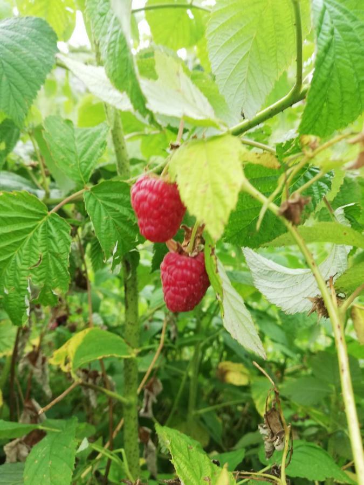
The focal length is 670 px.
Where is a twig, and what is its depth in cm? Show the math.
Position in the image: (154, 358)
Edge pixels: (138, 393), (166, 317)
Size in the image = sqrt((166 - 138)^2 + (393 - 317)^2) = 81 px
Physical size ≈ 4.0 cm
Depth = focal length * physical size / size in the image = 670 * 4.0 / 81 = 33.1 cm
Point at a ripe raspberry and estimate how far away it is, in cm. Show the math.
Position in the image: (157, 208)
Edge pixels: (146, 175), (166, 240)
Size in the image = sqrt((166 - 146)^2 + (240 - 175)^2) = 68 px
Physical size ≈ 2.2 cm
Depth = focal length * physical size / size in the image = 670 * 2.2 / 68 = 21.7 cm
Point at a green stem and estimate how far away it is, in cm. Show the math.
Position in the image: (130, 369)
Edge pixels: (125, 257), (135, 479)
Size in the image = sqrt((135 - 125)^2 + (479 - 257)^2) = 222 px
Physical size ≈ 10.7 cm
Depth = focal length * physical size / size in the image = 670 * 10.7 / 222 = 32.3 cm
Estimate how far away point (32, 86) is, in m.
0.278
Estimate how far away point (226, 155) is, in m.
0.187
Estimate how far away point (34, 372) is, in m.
0.357
